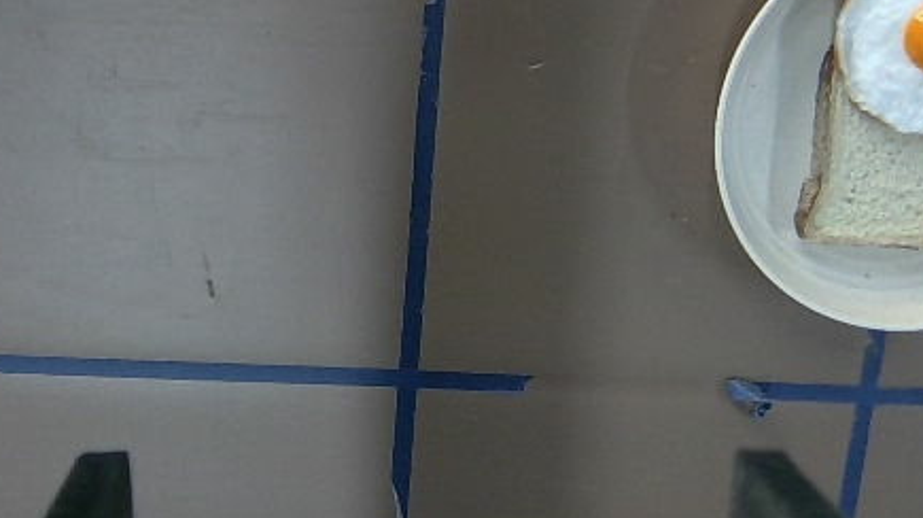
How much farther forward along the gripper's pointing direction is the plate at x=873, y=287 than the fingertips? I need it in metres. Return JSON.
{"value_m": 0.330}
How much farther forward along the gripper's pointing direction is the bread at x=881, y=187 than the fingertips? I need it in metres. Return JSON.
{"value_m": 0.314}
